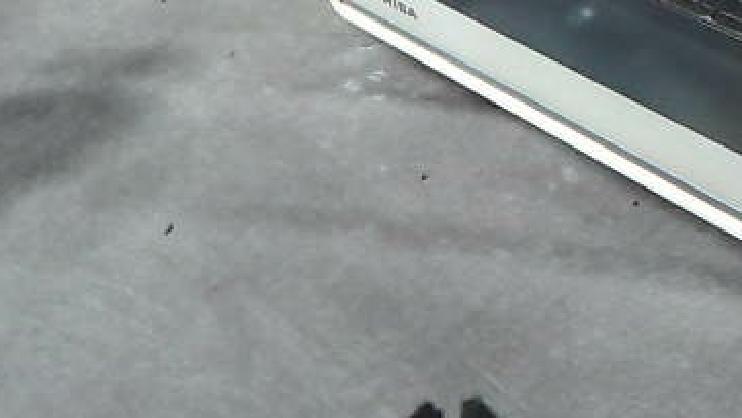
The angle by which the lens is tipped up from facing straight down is 39°.
